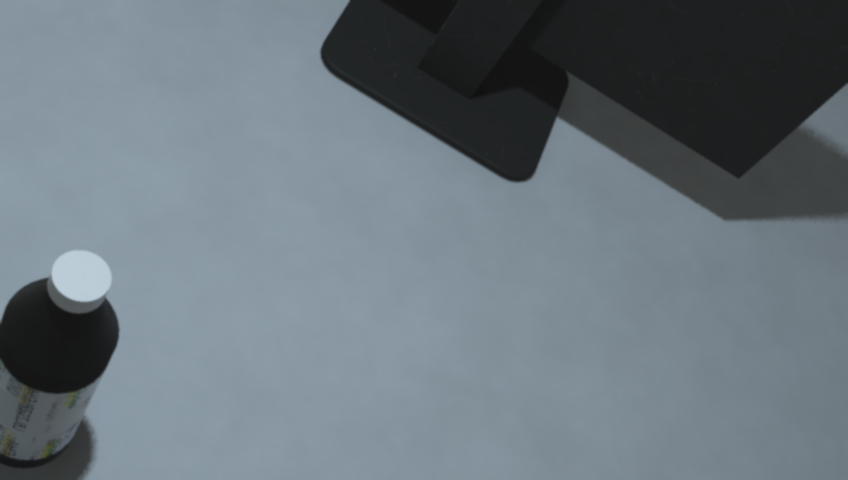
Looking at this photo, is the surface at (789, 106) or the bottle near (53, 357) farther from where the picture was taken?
the surface at (789, 106)

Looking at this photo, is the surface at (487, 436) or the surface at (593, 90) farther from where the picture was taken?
the surface at (593, 90)

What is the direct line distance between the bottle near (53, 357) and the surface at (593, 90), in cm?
67.7 centimeters

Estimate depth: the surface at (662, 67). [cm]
98.8 centimeters

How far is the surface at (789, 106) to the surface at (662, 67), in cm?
11.0 centimeters

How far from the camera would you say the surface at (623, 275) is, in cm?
103.2 centimeters

